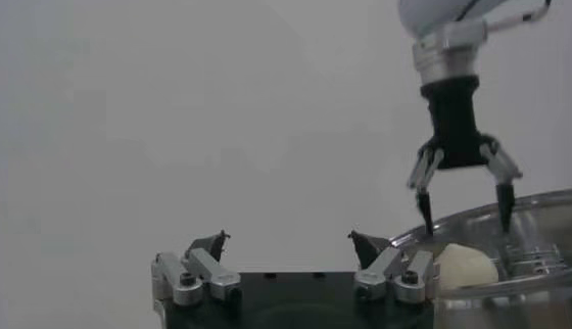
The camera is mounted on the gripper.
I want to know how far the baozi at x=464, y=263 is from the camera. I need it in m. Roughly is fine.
The baozi at x=464, y=263 sits about 0.42 m away.
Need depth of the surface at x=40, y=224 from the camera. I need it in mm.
The depth is 616 mm.
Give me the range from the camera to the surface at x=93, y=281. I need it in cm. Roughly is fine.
It's about 62 cm away.
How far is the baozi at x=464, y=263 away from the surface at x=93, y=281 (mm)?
Around 626 mm, point to point.
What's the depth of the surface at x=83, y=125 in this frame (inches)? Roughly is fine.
25 in, roughly.
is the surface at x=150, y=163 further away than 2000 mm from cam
no
